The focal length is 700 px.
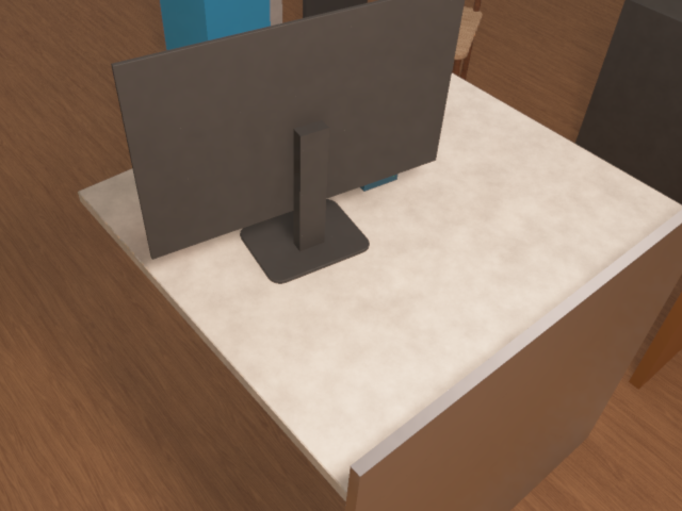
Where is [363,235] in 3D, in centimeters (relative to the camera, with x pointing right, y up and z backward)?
(4.5, 3.9, -139.4)

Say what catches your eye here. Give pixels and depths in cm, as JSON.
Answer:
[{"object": "monitor", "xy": [286, 128], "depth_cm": 117.0}]

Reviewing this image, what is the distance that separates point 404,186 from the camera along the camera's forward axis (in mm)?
1523

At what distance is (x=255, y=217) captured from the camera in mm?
1269

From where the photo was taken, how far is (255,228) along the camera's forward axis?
1394 millimetres

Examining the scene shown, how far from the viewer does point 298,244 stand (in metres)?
1.34

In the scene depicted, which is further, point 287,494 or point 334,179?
point 287,494

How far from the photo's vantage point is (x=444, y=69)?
127.9cm

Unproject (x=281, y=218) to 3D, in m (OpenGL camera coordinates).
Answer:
(-0.120, 0.075, -1.418)

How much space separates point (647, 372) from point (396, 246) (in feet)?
3.99

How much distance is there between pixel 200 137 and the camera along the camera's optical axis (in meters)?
1.09

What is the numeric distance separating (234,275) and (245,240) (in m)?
0.09

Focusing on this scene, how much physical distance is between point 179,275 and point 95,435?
0.98m

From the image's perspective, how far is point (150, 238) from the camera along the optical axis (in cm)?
117.1

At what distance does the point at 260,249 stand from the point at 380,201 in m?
0.29

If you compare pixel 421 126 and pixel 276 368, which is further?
pixel 421 126

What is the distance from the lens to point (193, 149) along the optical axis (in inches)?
43.21
